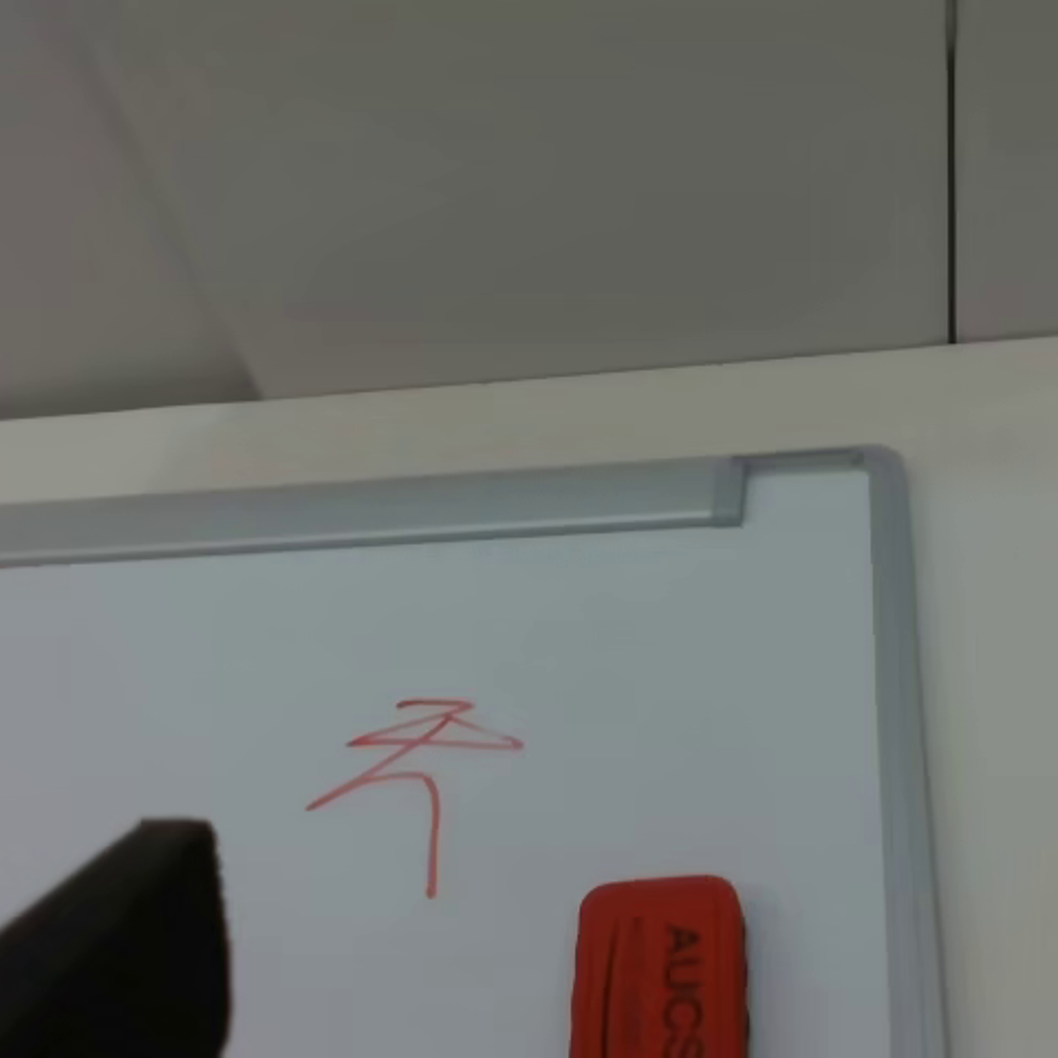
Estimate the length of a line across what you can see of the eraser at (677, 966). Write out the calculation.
Physical size ≈ 5.8 cm
Edge pixels: (576, 966), (746, 966)
Size in pixels = 746 - 576 = 170 px
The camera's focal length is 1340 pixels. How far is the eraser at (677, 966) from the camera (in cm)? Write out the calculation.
Distance from the camera = focal length * physical size / size in pixels = 1340 * 5.8 / 170 = 45.7 cm
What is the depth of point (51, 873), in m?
0.547
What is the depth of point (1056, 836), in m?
0.485
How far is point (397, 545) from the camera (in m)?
0.653
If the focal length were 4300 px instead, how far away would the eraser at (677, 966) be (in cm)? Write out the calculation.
Distance from the camera = focal length * physical size / size in pixels = 4300 * 5.8 / 170 = 146.7 cm
